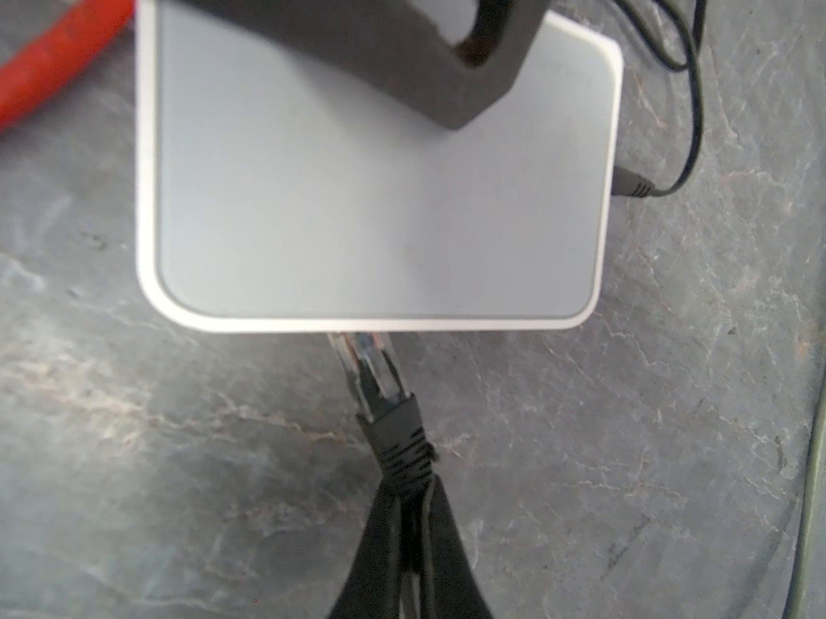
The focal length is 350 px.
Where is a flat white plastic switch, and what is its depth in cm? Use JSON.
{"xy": [377, 187], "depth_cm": 7.1}
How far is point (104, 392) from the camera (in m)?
0.074
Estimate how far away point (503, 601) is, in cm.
12.9
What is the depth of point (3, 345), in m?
0.067
